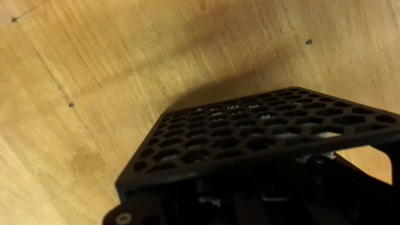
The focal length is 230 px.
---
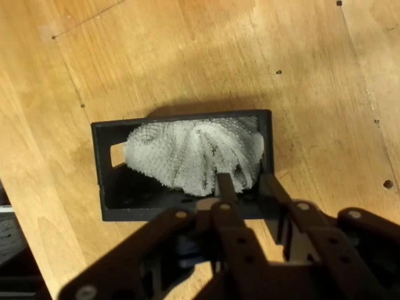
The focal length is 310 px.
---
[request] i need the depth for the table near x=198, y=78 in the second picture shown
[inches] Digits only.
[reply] 13.6
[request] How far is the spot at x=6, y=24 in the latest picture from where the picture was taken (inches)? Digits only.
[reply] 14.4
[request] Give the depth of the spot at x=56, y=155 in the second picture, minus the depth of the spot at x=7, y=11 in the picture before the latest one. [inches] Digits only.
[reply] 6.9
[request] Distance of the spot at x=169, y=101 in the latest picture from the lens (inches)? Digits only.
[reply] 13.9
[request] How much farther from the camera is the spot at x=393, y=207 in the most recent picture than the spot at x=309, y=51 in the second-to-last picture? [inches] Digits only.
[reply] 4.7
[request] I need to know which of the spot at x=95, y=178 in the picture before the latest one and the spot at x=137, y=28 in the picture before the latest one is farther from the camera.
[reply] spot at x=95, y=178 in the picture before the latest one
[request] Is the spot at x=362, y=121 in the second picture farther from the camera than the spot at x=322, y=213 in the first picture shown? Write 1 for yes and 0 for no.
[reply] 1
